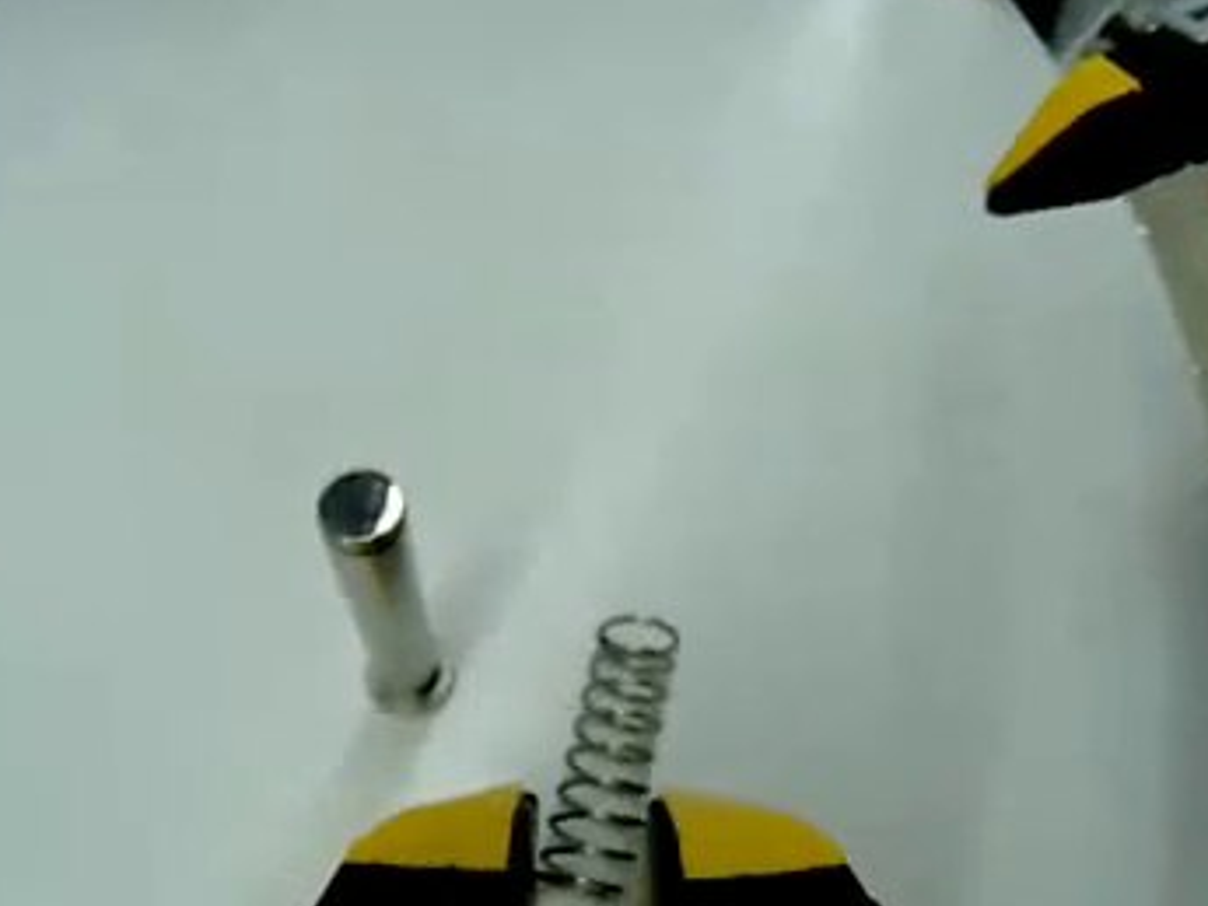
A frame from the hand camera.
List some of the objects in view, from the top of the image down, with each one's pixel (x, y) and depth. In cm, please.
silver metal cylinder: [362, 519], 8.9 cm
metal spring: [596, 823], 11.8 cm

